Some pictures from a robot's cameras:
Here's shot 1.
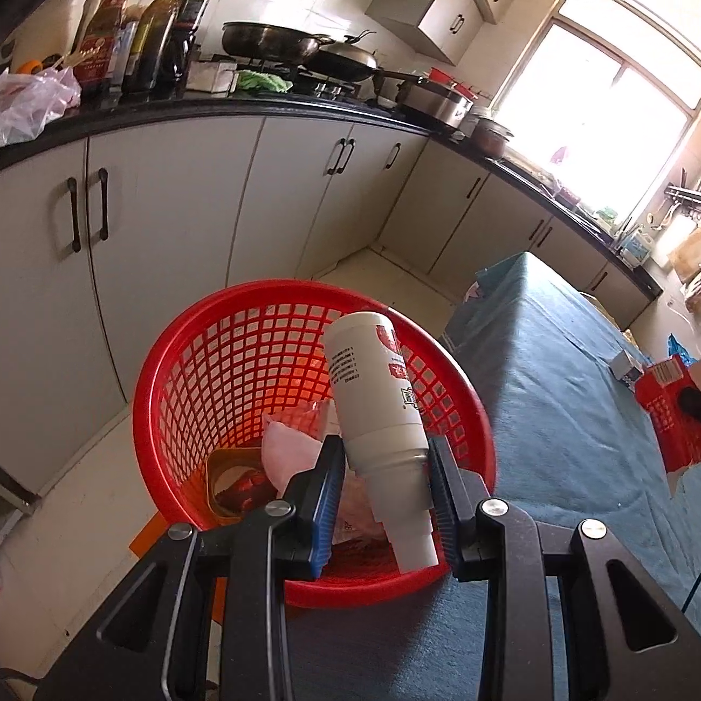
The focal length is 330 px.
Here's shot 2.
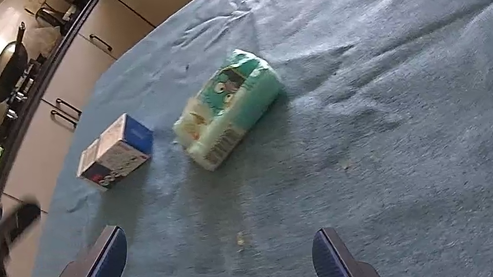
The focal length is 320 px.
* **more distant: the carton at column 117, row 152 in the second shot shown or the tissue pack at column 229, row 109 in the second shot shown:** the carton
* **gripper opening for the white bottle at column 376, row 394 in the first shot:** 28 millimetres
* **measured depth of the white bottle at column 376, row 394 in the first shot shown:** 113 millimetres
